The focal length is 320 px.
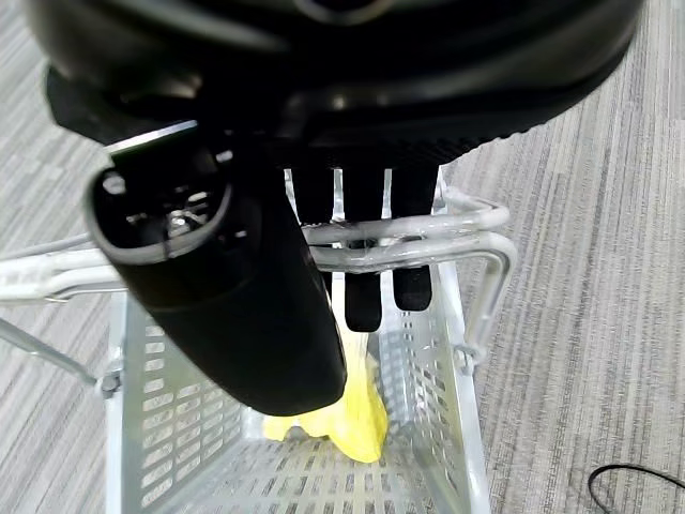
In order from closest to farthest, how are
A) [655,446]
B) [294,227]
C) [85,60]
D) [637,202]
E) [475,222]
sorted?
[85,60], [294,227], [475,222], [655,446], [637,202]

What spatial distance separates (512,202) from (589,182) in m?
0.155

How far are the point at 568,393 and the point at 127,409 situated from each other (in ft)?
1.958

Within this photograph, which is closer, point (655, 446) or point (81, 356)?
point (655, 446)

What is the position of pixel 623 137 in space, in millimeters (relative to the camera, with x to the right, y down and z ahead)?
(594, -272, 678)

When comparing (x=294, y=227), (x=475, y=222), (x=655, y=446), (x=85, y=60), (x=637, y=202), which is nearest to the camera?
(x=85, y=60)

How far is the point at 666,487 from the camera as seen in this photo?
449 millimetres

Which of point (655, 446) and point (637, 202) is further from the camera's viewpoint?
point (637, 202)

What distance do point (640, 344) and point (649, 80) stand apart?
2.031 ft

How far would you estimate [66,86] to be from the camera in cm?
4.7

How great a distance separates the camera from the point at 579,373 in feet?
1.718

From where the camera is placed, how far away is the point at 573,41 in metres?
0.045

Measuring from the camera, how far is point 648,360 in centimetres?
51.4

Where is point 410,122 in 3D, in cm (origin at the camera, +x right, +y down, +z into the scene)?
(1.1, -2.4, 5.3)

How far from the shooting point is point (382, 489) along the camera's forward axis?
277mm

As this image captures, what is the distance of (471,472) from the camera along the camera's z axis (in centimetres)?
19.9

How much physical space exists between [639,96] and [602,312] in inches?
20.73

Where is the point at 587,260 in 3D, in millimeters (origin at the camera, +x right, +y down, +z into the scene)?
(450, -12, 592)

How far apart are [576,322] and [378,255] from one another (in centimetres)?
60.6

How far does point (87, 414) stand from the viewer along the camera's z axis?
64.8 centimetres

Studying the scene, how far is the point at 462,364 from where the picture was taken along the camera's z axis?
21.2 cm

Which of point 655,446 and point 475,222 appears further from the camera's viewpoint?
point 655,446

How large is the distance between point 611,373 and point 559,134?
50.0 centimetres
